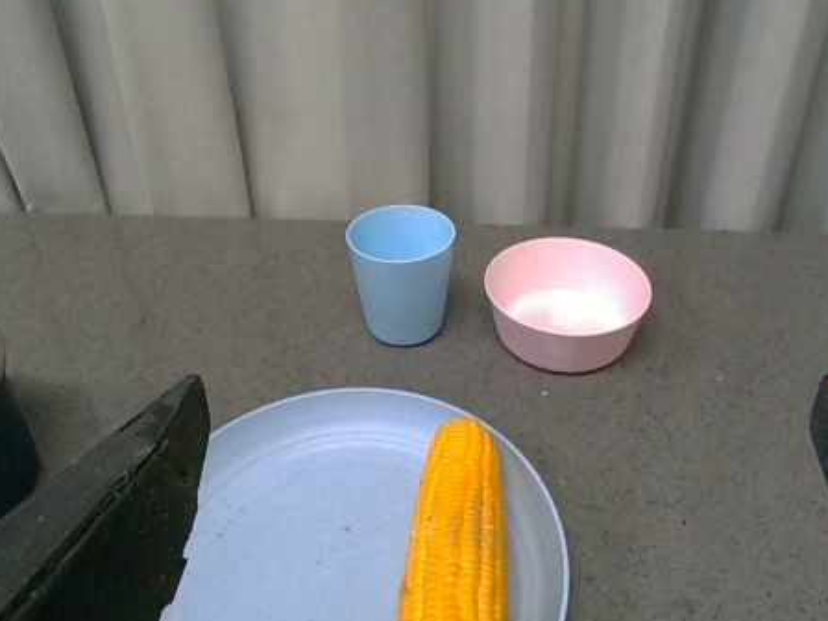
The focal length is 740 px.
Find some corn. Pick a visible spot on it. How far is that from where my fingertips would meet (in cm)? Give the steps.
Where the fingertips would meet: pixel (493, 394), depth ≈ 10.0 cm
Corn: pixel (453, 618), depth ≈ 31.1 cm
Ahead = object depth − fingertip depth = 31.1 − 10.0 = 21.1 cm
Right of the fingertips ≈ 0.0 cm
Down from the fingertips ≈ 14.3 cm
Distance = √(ahead² + right² + down²) = √(21.1² + 0.0² + 14.3²) = 25.5 cm
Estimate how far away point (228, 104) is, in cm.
67.3
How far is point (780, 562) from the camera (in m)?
0.39
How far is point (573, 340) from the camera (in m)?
0.49
